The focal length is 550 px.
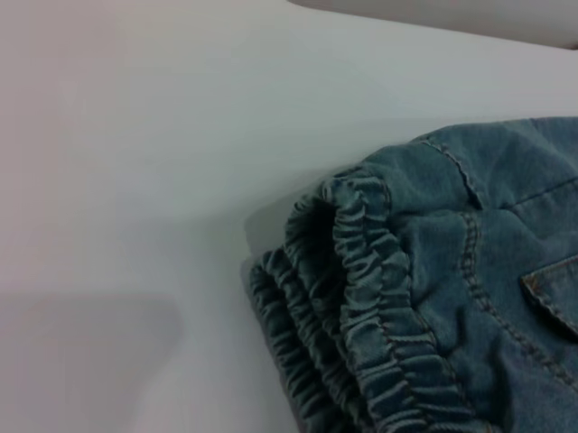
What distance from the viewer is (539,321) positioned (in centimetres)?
28.2

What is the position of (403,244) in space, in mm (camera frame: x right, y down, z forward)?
(54, 12, 247)

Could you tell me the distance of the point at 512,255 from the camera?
0.290 m

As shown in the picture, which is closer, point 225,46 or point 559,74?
point 225,46

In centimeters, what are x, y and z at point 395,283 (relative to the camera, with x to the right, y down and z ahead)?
(4.7, 2.7, 22.9)

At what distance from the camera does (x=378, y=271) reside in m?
0.221

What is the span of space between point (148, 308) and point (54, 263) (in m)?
0.040

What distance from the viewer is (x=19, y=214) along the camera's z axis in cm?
22.0

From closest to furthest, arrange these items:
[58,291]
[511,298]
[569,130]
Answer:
1. [58,291]
2. [511,298]
3. [569,130]

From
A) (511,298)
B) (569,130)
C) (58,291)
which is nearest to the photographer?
(58,291)

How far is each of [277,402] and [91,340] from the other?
0.077m

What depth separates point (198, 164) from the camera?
0.269 meters

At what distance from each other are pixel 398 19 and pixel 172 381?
36.2 cm

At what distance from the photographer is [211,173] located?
10.60 inches

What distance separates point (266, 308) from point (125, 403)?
67 mm

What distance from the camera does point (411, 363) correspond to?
214 mm

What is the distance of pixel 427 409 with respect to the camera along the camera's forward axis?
208 millimetres

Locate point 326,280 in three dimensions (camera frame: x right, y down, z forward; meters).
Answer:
(0.018, 0.025, 0.227)

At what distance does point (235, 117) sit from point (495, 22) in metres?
0.317

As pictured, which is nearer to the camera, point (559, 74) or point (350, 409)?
point (350, 409)

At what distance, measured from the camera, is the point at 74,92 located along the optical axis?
10.36 inches

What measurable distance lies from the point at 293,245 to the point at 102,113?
0.114 m

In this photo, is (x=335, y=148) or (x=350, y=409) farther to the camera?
(x=335, y=148)
